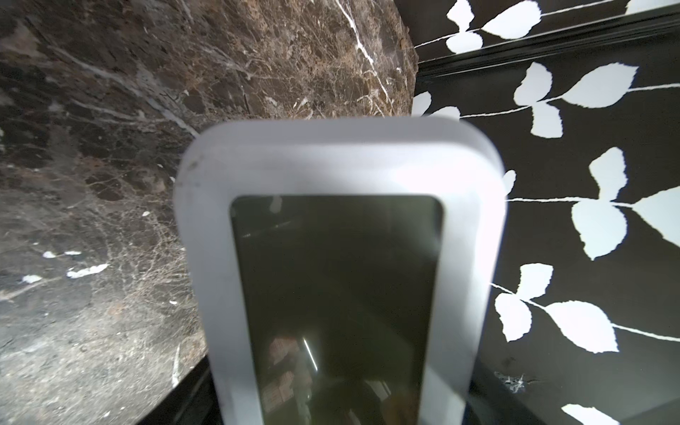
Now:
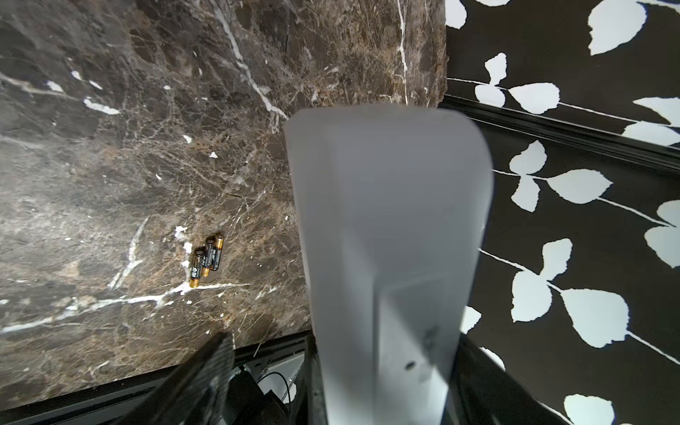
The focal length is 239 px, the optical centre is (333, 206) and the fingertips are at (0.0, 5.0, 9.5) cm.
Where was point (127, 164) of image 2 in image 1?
[137, 308]
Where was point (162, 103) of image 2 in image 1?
[148, 231]
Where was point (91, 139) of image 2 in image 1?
[90, 306]
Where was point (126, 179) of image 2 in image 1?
[142, 323]
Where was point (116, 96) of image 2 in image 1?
[98, 251]
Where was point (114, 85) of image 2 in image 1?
[91, 242]
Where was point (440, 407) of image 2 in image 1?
out of view
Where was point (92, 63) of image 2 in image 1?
[61, 234]
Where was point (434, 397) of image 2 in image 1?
out of view
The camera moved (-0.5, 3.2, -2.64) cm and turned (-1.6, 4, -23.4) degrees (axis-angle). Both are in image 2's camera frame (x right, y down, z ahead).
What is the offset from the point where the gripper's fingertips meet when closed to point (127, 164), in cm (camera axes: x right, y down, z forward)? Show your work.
In image 1: (137, 308)
Lens distortion: small, but non-square pixels can throw off triangulation
Depth by eye ~ 19.0 cm
Right of the camera ~ -16.4 cm
Down from the camera ~ -3.1 cm
From the fingertips = (right, down, depth) - fingertips = (-16.4, -3.1, 19.0) - (0.0, 5.0, 9.5) = (-16.4, -8.1, 9.5) cm
Between the fingers? no
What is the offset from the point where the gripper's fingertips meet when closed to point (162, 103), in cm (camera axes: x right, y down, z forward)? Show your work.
In image 1: (148, 231)
Lens distortion: small, but non-square pixels can throw off triangulation
Depth by eye ~ 19.1 cm
Right of the camera ~ -13.7 cm
Down from the camera ~ -7.7 cm
From the fingertips = (right, down, depth) - fingertips = (-13.7, -7.7, 19.1) - (0.0, 5.0, 9.5) = (-13.7, -12.7, 9.6) cm
Between the fingers? no
